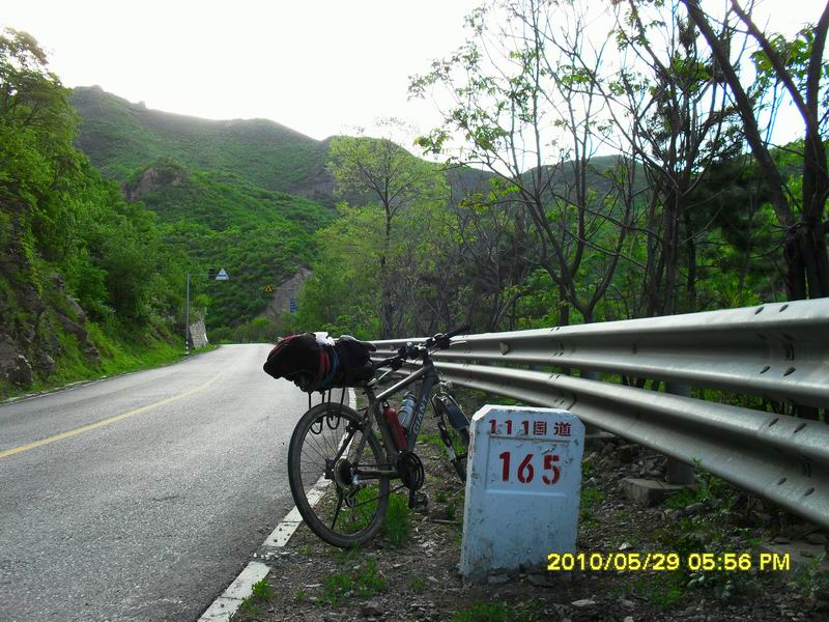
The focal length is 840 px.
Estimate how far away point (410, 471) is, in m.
4.040
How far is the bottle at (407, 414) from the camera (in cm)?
427.2
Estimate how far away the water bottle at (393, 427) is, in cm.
414.9
